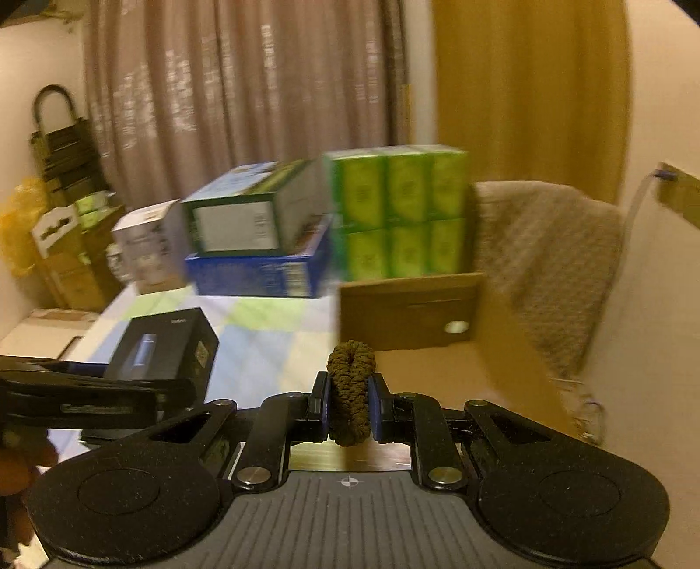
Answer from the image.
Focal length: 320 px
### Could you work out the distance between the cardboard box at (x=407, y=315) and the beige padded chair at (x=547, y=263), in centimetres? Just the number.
44.0

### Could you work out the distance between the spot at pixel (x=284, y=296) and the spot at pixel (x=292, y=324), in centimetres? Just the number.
8.8

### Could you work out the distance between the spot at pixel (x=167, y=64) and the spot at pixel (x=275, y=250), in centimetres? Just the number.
149.0

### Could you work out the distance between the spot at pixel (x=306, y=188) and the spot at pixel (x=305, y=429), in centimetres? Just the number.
69.0

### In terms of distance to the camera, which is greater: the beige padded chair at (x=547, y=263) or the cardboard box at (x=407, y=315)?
beige padded chair

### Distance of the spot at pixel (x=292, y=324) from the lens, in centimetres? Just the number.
57.6

